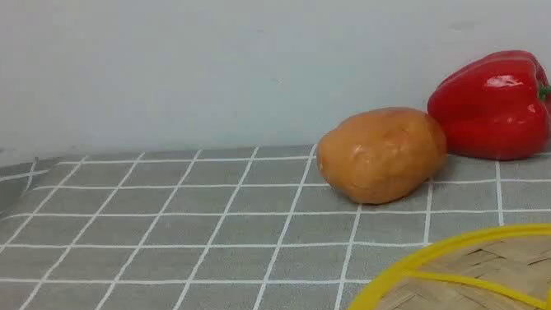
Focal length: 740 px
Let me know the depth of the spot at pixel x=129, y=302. About 17.5 inches.
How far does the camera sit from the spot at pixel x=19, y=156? About 25.8 inches.
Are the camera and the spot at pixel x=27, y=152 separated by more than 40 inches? No.
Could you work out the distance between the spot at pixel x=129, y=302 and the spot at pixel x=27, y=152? About 10.0 inches.
